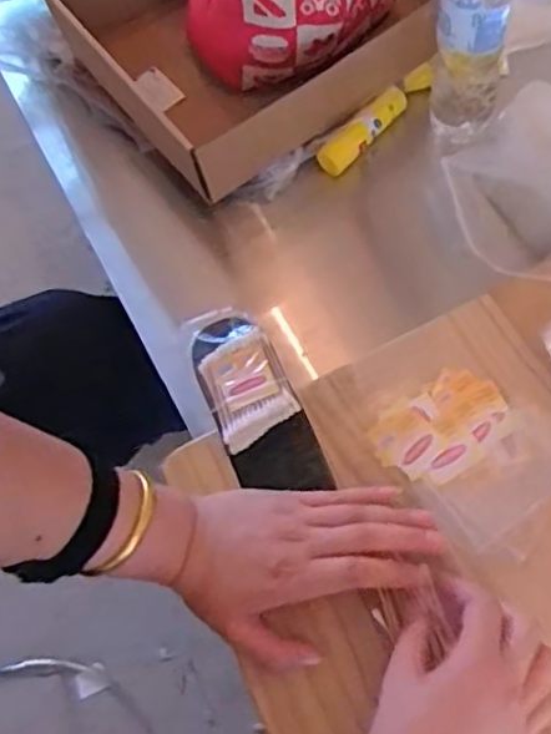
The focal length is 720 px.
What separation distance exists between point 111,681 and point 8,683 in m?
0.130

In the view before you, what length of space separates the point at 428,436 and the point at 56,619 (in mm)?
700

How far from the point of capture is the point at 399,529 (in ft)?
1.529

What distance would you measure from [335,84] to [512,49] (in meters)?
0.264

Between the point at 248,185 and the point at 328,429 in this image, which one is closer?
the point at 328,429

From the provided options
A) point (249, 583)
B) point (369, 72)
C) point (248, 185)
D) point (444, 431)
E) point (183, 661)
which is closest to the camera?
point (249, 583)

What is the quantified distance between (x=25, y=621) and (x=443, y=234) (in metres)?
0.767

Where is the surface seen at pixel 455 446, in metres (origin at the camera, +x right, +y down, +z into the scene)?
(0.133, 0.056, 0.514)

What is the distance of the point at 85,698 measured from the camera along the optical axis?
3.272 ft

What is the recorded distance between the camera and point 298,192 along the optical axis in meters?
0.713

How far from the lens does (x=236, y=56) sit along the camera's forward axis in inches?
26.33

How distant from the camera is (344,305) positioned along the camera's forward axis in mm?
647

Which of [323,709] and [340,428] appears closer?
[323,709]

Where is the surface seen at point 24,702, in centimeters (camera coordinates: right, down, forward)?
(-30.5, 41.5, 100.1)

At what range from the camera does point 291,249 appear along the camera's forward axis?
0.686 meters

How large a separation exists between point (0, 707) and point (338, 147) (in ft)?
2.674

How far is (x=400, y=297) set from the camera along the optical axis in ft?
2.073

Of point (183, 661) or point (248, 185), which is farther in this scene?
point (183, 661)

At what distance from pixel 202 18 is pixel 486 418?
18.41 inches

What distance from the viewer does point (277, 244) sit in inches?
27.21

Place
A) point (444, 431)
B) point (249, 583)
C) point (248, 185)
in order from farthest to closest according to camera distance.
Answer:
point (248, 185), point (444, 431), point (249, 583)

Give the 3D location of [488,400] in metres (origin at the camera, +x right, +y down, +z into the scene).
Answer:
(0.161, 0.024, 0.522)

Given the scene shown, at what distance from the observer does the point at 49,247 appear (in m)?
1.334
